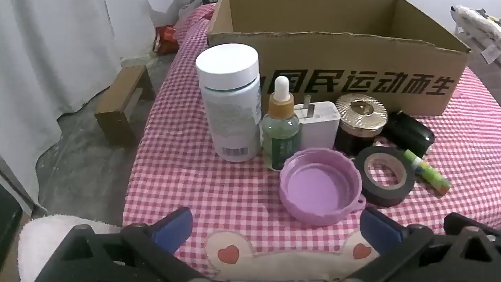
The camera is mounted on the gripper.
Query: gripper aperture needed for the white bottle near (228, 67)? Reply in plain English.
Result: I'd estimate 0.048 metres.
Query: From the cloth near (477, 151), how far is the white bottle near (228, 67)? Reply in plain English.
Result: Around 0.327 metres, point to point.
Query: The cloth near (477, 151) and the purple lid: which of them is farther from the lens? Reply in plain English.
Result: The cloth lies farther out.
